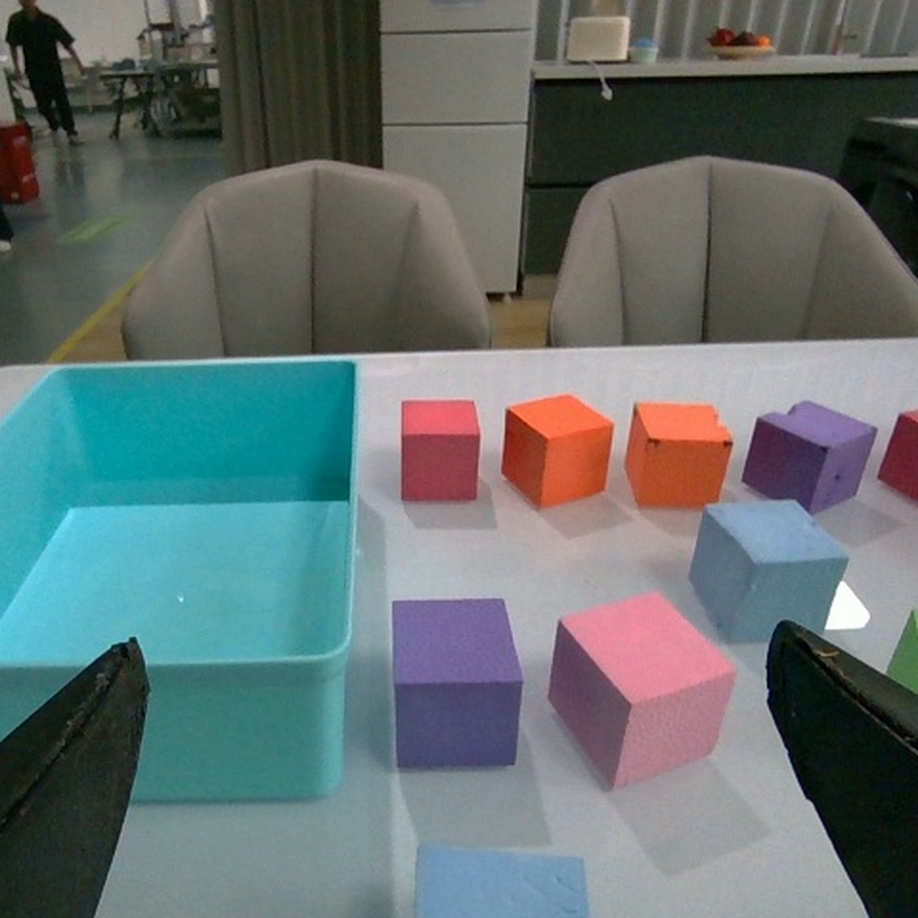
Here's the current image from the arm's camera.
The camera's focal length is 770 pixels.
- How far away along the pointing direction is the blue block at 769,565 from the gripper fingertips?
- Estimated 25.9cm.
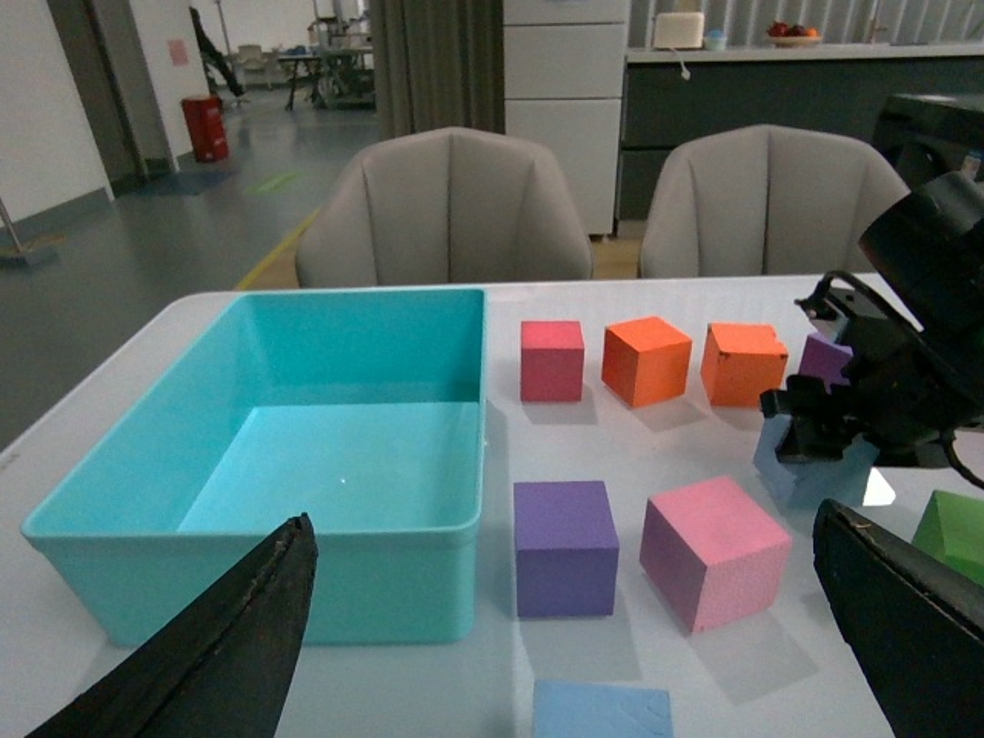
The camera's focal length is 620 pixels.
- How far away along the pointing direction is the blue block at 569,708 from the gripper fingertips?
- Estimated 8.2cm.
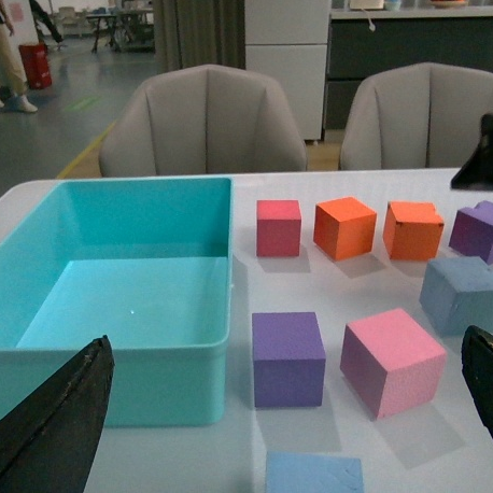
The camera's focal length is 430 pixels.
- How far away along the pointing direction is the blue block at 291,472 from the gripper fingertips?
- Estimated 8.2cm.
